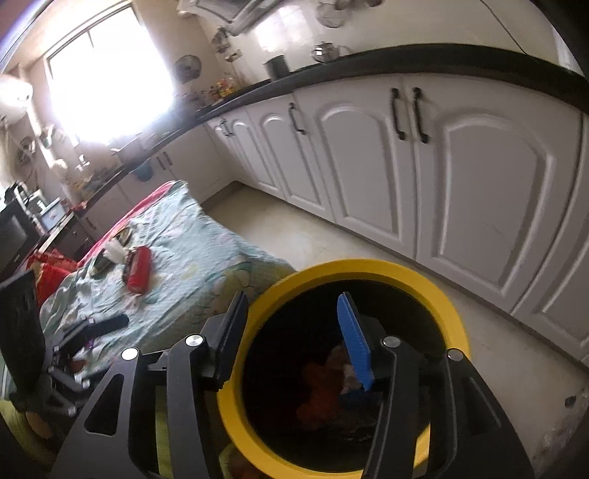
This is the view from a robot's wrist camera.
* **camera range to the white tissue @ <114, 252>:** 37.6 cm
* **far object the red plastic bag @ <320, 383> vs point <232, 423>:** The red plastic bag @ <320, 383>
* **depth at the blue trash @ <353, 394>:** 29.7 cm
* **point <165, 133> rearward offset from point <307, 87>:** 117.2 cm
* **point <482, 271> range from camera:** 45.8 cm
